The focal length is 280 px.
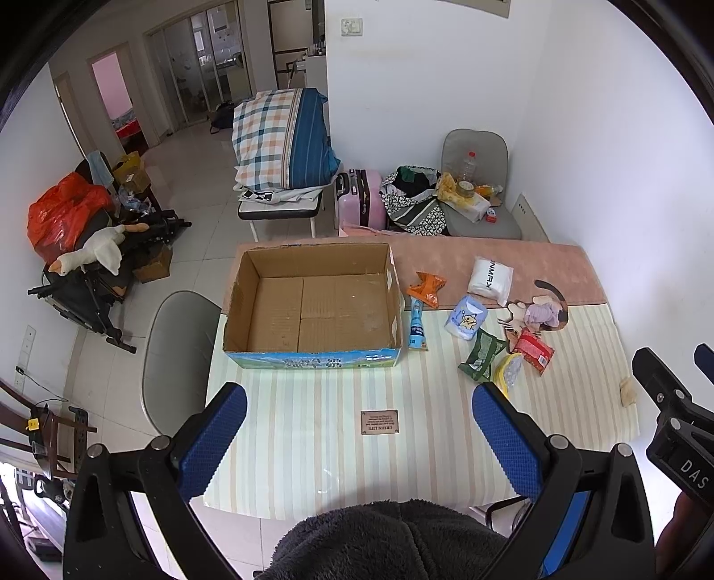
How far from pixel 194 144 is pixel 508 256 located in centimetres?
383.9

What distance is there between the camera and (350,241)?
0.75 metres

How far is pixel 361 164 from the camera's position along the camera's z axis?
53.46 inches

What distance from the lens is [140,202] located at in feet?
4.85

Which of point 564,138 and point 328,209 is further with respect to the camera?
point 328,209

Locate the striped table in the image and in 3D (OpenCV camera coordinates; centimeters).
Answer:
[313, 446], at (-9.0, 28.6, 48.5)

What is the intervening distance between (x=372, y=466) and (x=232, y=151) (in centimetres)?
317.5

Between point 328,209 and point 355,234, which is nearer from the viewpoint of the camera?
point 355,234

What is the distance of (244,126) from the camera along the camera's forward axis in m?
1.12

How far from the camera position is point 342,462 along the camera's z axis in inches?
18.50

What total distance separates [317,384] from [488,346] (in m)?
0.39

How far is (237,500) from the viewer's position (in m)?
0.41

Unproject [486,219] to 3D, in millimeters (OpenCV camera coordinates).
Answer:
(648, -420, 1230)

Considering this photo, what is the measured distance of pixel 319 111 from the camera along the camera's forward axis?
1152 mm

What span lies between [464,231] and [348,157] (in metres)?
0.72

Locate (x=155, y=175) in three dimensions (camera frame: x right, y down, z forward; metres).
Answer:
(-2.511, -1.577, 2.404)

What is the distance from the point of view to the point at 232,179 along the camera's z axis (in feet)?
7.09

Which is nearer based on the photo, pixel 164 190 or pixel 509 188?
pixel 509 188
